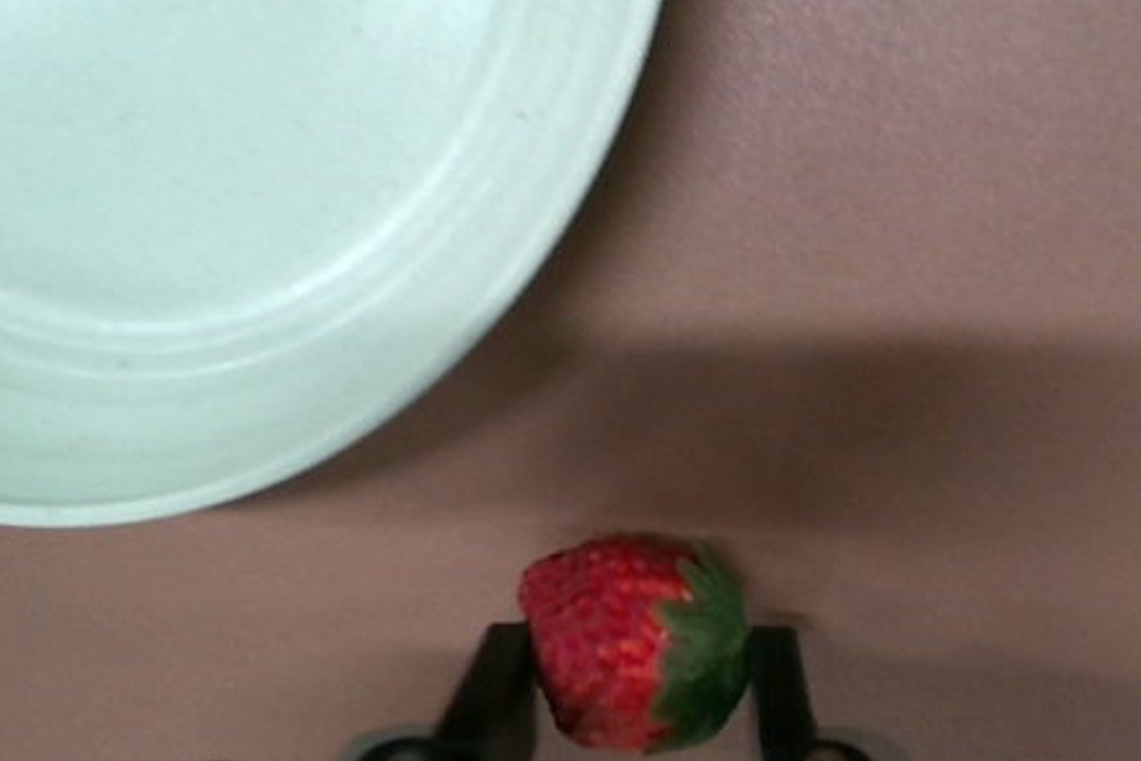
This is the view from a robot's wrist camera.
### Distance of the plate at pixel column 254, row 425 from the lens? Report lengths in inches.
approx. 5.9in

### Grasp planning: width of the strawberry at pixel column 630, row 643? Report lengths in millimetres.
approx. 32mm

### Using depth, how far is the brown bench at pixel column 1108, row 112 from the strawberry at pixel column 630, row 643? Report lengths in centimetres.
approx. 10.4cm

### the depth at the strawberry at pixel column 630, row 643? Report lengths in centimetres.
approx. 14.2cm

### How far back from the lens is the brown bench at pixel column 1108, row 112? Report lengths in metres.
approx. 0.147m

